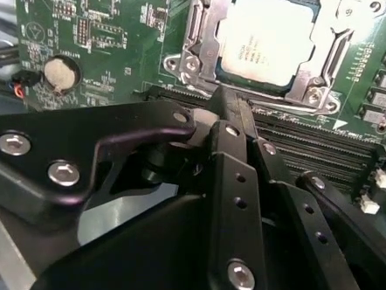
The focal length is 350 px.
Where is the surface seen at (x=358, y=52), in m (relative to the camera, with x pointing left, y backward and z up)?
(-0.087, -0.176, 0.049)

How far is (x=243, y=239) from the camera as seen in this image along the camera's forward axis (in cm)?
7.4

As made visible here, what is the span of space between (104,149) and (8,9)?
0.185 metres

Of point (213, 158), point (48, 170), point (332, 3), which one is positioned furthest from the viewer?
point (332, 3)

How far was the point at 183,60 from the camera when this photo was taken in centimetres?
19.3

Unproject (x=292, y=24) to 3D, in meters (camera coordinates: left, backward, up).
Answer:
(-0.050, -0.169, 0.060)

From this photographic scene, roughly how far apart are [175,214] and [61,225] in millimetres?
25

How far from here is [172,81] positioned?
20.6 centimetres

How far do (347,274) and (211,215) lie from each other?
33mm

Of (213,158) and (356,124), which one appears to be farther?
(356,124)

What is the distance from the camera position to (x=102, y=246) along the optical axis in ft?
0.224

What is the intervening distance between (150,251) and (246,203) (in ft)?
0.090

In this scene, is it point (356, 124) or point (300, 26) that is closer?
point (300, 26)

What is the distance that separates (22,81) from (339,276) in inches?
8.00

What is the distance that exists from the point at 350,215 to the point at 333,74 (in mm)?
95

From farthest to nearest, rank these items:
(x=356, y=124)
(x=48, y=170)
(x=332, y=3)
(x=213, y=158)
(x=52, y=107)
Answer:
(x=52, y=107), (x=356, y=124), (x=332, y=3), (x=213, y=158), (x=48, y=170)

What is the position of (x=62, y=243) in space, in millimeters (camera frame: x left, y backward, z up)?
(27, -73, -20)

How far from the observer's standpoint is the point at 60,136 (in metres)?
0.083

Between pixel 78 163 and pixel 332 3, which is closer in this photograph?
pixel 78 163

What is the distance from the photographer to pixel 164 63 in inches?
7.89

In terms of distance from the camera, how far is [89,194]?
0.243 feet

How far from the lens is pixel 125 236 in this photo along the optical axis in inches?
2.85

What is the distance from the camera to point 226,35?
0.179 m
